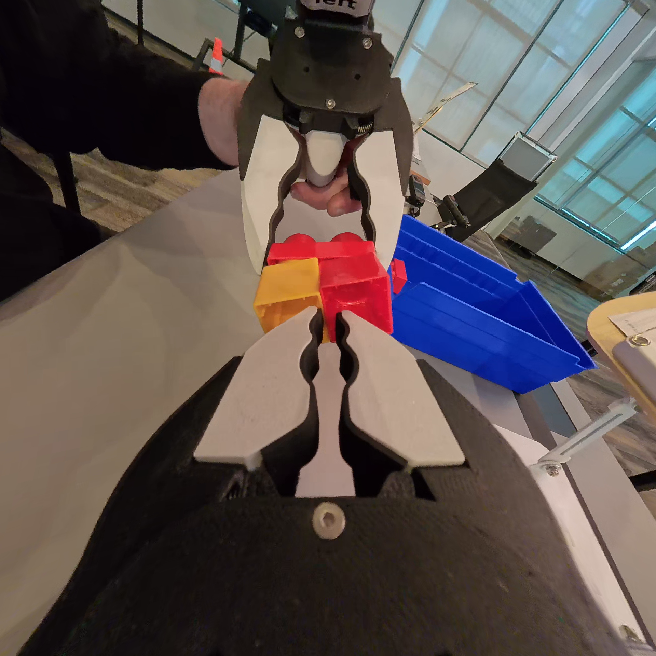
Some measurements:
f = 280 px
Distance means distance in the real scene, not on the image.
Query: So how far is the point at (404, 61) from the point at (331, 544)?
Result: The 3D distance between the point at (404, 61) and the point at (331, 544) comes to 541.9 cm.
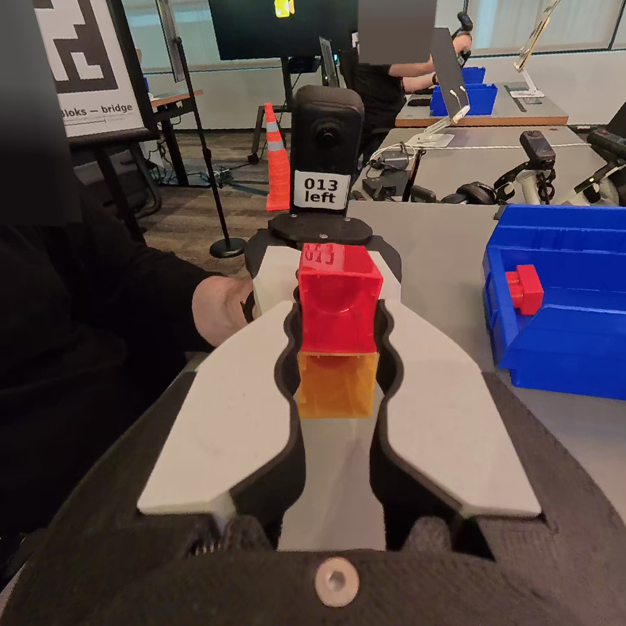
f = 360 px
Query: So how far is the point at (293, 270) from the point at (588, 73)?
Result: The 3D distance between the point at (293, 270) and the point at (588, 73) comes to 542.9 cm.
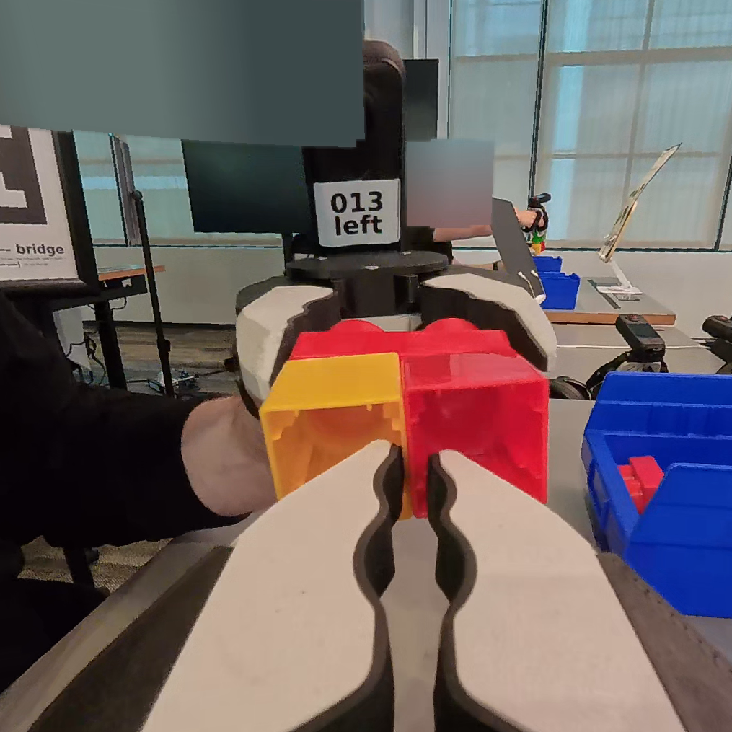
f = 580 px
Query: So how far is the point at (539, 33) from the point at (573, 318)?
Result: The 3D distance between the point at (539, 33) and the point at (573, 318) comes to 373.7 cm.
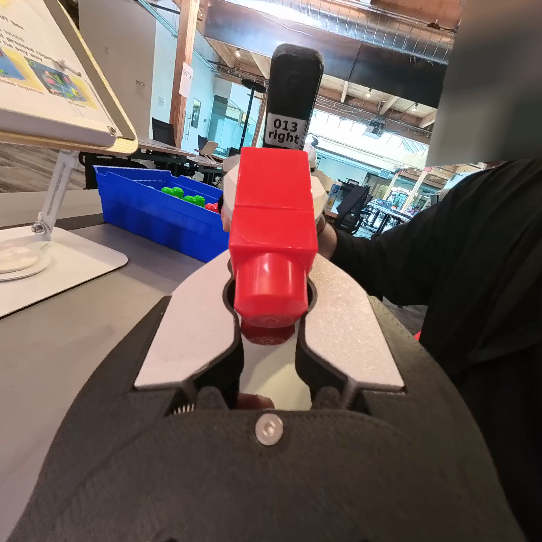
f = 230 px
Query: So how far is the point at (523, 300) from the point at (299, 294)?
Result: The 3D distance between the point at (523, 300) and the point at (299, 294) comes to 26.1 cm.
